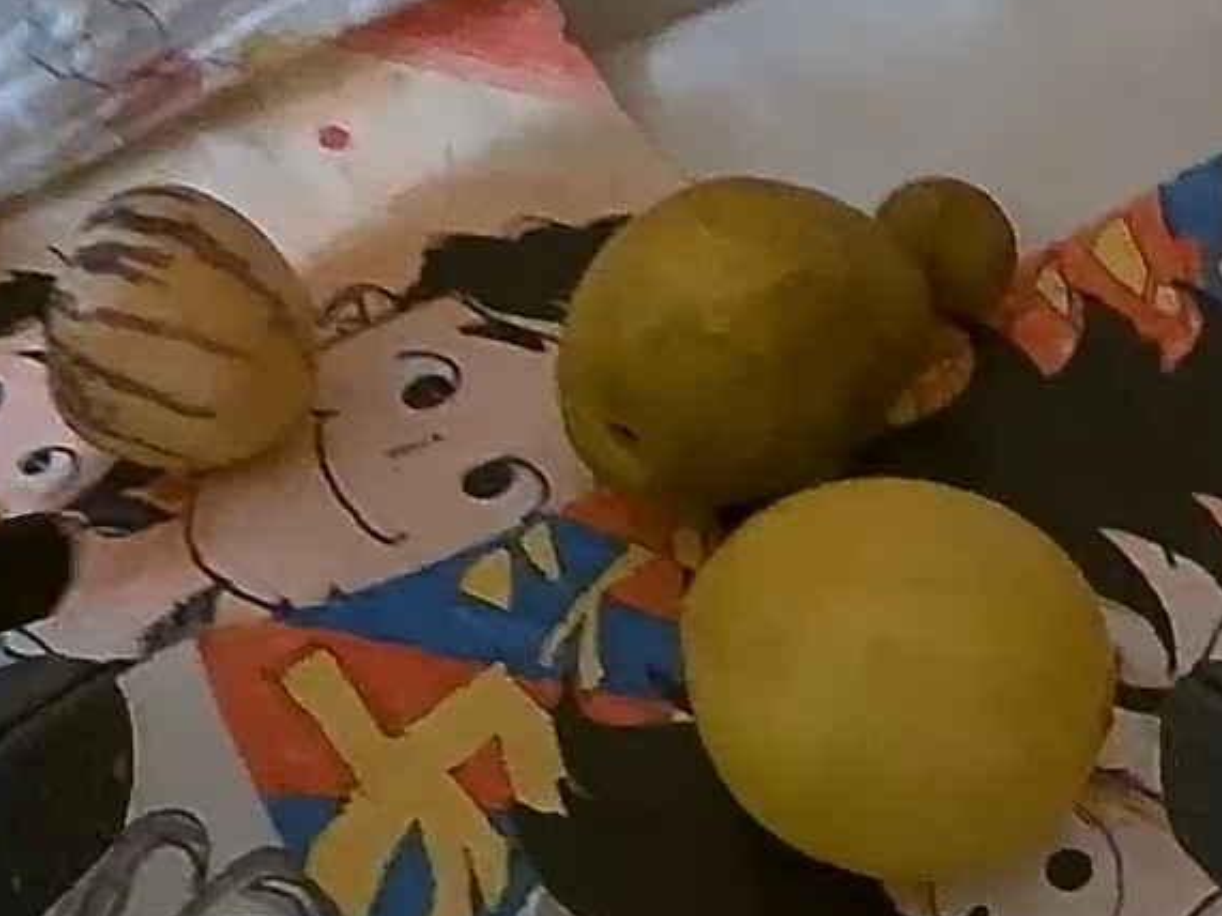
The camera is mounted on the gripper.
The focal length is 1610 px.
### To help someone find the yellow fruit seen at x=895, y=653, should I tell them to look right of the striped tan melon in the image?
yes

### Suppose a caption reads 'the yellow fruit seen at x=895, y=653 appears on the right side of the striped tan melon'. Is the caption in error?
no

